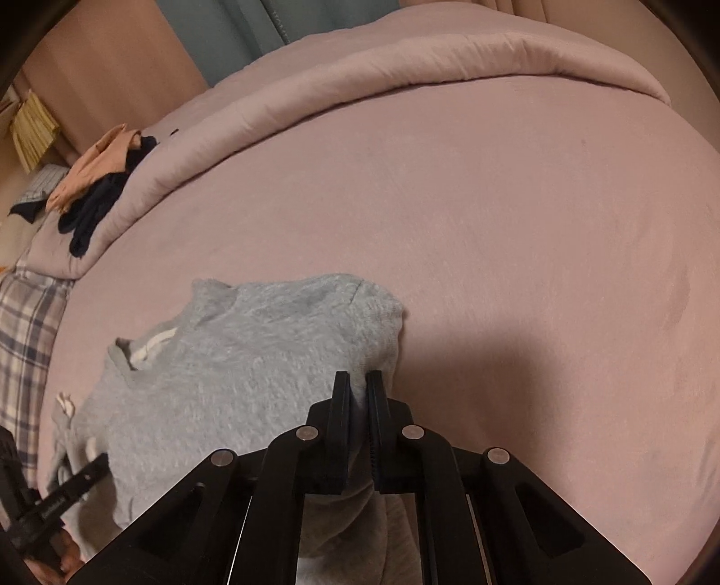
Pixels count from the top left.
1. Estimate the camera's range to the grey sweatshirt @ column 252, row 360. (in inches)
Around 5.7 inches
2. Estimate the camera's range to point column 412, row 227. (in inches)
Around 6.7 inches
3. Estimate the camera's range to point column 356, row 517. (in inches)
Around 3.4 inches
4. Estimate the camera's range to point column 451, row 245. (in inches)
Around 6.1 inches
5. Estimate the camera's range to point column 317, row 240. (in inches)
Around 7.6 inches
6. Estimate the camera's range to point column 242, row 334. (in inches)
Around 6.2 inches
